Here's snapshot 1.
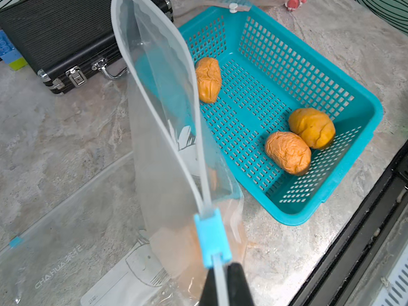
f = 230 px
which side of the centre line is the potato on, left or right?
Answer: right
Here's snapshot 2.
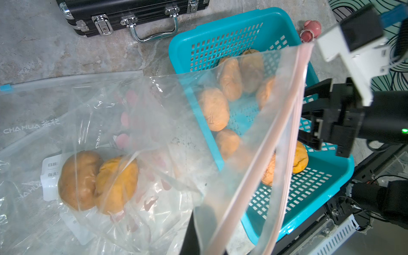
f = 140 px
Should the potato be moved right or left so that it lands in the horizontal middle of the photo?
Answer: right
